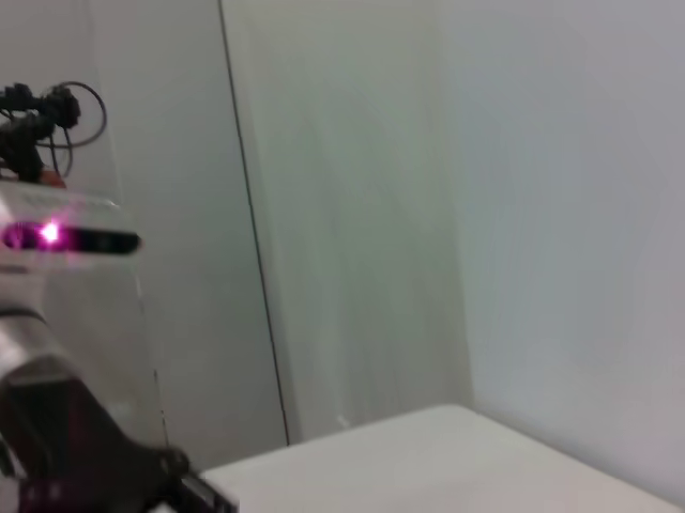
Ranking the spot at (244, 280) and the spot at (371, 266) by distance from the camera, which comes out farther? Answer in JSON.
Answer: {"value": "spot at (244, 280)"}
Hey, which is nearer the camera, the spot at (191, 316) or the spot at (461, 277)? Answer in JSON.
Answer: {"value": "spot at (461, 277)"}
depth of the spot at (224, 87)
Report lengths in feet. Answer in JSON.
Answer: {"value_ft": 6.3}
